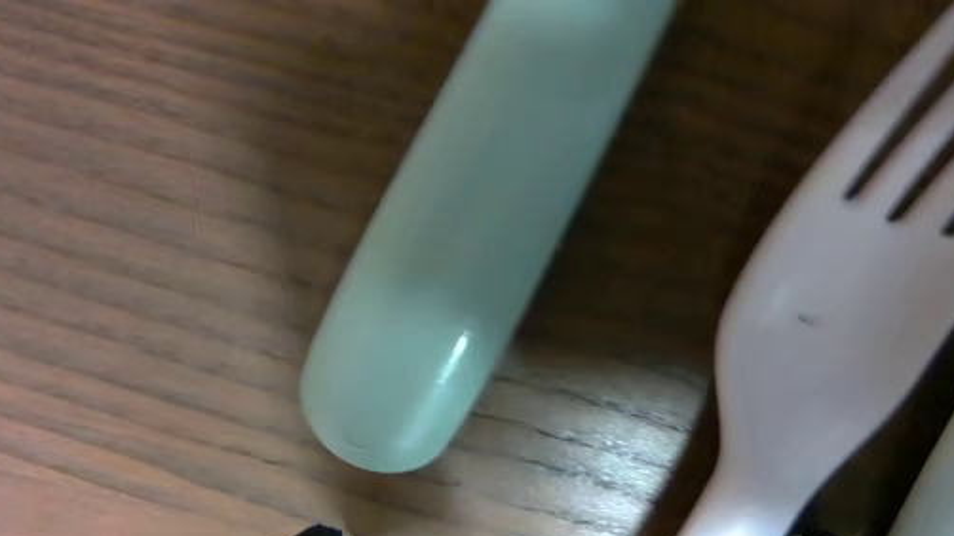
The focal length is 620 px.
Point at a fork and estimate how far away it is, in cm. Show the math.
Position in the image: (861, 282)
Opposite edges: (748, 261), (913, 385)
Apparent span = √((913 − 748)² + (385 − 261)²) = 206 px
Real span ≈ 2.6 cm
Distance from the camera = focal length × real span / apparent span = 620 × 2.6 / 206 = 7.8 cm
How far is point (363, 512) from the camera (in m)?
0.10
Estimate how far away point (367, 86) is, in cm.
7.2
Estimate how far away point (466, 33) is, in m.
0.07
